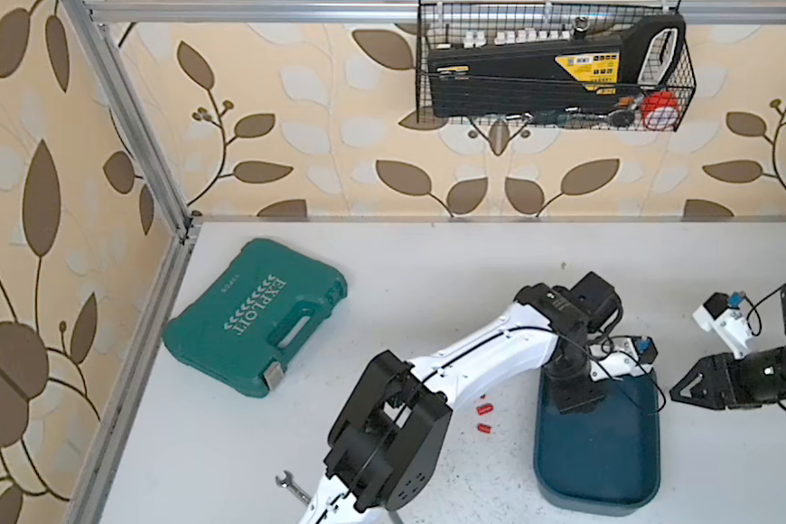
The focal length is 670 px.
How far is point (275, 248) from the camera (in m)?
1.145
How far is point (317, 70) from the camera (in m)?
1.025
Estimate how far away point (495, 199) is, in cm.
123.6
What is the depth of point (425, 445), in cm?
58.5
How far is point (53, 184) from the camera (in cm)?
91.8
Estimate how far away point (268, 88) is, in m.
1.053
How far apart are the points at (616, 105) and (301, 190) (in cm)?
59.5
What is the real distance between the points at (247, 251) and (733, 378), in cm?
78.4
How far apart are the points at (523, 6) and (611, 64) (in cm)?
17.1
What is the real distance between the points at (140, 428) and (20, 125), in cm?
44.7
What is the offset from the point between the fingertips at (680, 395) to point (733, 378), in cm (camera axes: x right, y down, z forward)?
3.1, -3.6, -9.4
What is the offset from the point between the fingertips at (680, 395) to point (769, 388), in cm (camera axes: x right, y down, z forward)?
6.7, -2.7, -11.1
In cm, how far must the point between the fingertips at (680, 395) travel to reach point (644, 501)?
15.3
